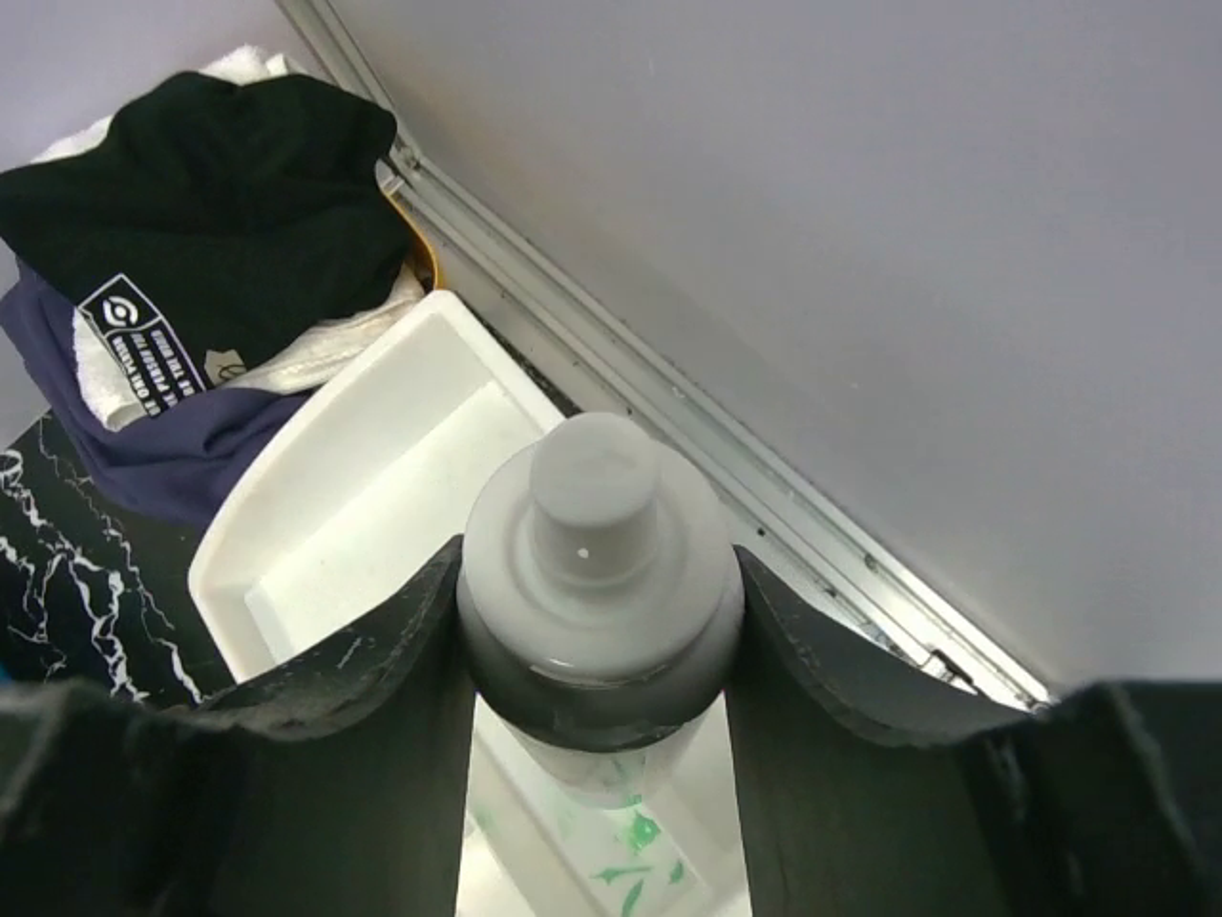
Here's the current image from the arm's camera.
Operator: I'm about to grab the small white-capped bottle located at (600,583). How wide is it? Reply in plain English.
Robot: I'd estimate 0.046 m.
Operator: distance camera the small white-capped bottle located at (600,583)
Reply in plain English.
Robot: The depth is 0.102 m.
